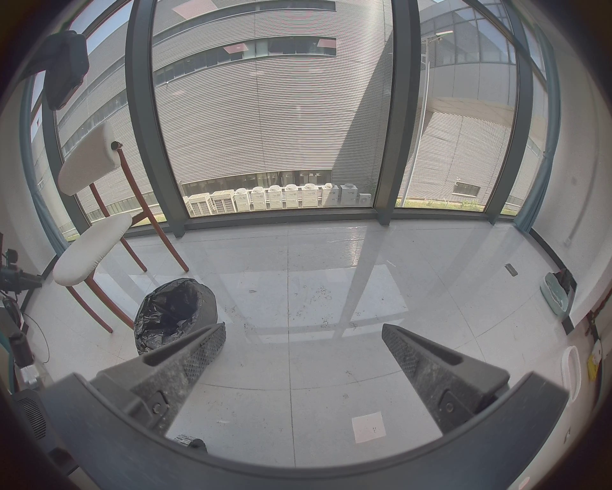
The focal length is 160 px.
Depth estimate for the spot at column 334, row 224, please. [centimetres] Roughly is fine. Write numbers in words.
=> One hundred ten centimetres
Quick one: depth of the spot at column 442, row 298? [centimetres] Roughly is fine. Write numbers in words.
=> Sixty-four centimetres
How far does the spot at column 411, row 195 sit from the spot at column 442, row 298? [centimetres] Roughly is fine. Write numbers in words.
=> Eighty-five centimetres
Less than 180 centimetres between the lens and the spot at column 411, row 195? Write 1 for yes and 0 for no.
=> 1
Report the depth value at the spot at column 230, row 129. [centimetres] Roughly is fine. Write numbers in words.
=> Seventy-nine centimetres
Of the spot at column 195, row 151 and the spot at column 310, row 308, which sits deeper in the scene?
=> The spot at column 195, row 151
What distance separates the spot at column 222, row 115 from the camera? [centimetres] Roughly is fine. Write numbers in words.
=> Seventy-three centimetres
